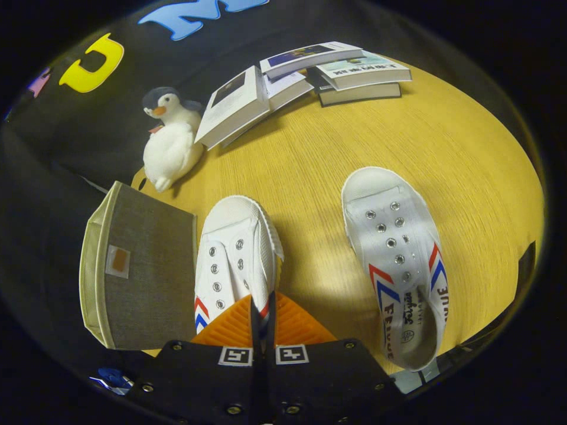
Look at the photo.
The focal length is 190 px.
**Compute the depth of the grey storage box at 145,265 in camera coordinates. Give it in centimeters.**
About 19.7 centimeters from the camera.

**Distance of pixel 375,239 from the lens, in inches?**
6.4 inches from the camera.

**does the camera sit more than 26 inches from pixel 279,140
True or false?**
False

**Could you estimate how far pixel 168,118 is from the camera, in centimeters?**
I'd estimate 37.8 centimeters.

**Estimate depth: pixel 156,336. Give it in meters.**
I'd say 0.155 meters.

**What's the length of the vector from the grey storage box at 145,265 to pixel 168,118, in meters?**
About 0.420 meters apart.

